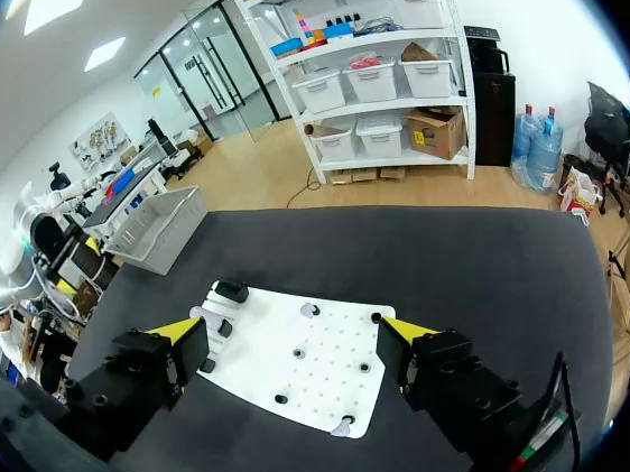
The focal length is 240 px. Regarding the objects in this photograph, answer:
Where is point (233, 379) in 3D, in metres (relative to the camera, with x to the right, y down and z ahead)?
(-0.103, 0.187, 0.254)

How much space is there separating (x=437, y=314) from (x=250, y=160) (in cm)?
278.4

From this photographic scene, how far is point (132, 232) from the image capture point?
623 mm

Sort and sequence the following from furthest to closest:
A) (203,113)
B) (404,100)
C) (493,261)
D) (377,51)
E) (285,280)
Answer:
(203,113), (377,51), (404,100), (285,280), (493,261)

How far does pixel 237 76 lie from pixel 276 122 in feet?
3.333

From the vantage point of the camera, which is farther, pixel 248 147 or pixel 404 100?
pixel 248 147

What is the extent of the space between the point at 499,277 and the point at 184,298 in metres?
0.521

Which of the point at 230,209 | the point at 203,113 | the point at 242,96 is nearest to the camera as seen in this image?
the point at 230,209

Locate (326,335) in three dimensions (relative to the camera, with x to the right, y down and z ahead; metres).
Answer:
(0.015, 0.119, 0.266)

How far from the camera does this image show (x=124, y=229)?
59.5 cm

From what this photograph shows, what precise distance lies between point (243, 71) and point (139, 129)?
94.81 inches

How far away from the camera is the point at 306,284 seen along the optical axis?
0.336 metres

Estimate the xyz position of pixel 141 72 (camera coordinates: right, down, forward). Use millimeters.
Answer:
(-3243, -3188, 2783)

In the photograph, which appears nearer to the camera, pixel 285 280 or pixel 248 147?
pixel 285 280

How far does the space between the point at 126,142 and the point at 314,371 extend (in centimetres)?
487.6

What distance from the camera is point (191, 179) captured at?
3054mm

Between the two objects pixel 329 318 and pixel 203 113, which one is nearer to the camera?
pixel 329 318

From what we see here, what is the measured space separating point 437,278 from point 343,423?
204mm

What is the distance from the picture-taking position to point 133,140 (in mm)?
3255

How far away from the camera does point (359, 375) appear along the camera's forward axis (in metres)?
0.221

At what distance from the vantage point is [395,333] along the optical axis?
0.277ft

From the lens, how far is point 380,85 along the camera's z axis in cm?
111.5

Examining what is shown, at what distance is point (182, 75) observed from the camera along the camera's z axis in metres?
2.969
